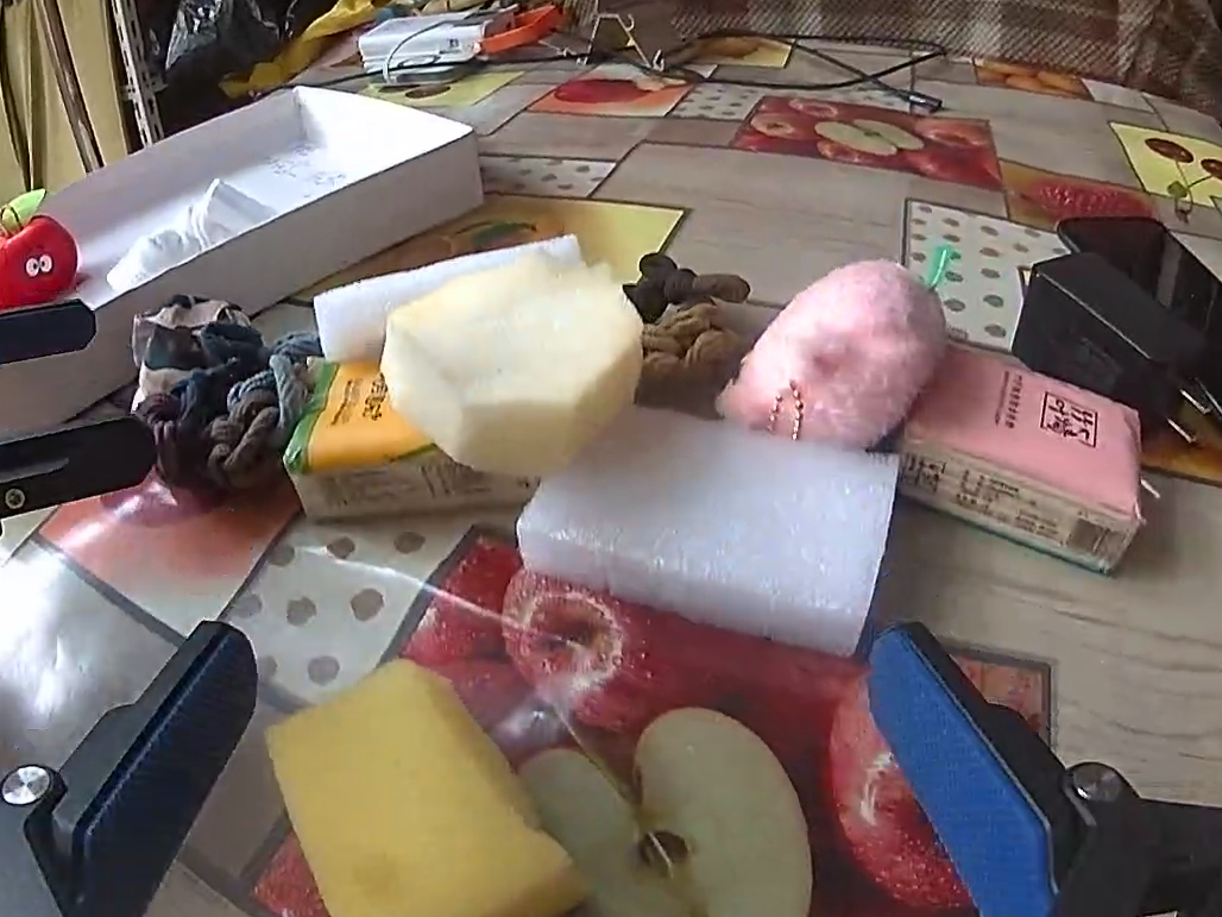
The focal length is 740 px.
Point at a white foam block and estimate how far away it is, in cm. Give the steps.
Pixel: (705, 522)
Opposite edges: (539, 489), (881, 559)
Size in the image = sqrt((881 - 539)^2 + (559 - 489)^2) = 349 px
Physical size ≈ 8.5 cm
Depth = focal length * physical size / size in the image = 740 * 8.5 / 349 = 18.0 cm
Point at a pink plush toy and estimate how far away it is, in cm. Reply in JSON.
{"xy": [844, 362], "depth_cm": 16.9}
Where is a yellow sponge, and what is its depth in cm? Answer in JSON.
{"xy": [415, 823], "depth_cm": 11.2}
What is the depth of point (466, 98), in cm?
54.2
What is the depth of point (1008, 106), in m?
0.425
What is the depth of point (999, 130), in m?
0.398
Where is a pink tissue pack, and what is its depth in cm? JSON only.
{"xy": [1002, 447], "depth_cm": 16.5}
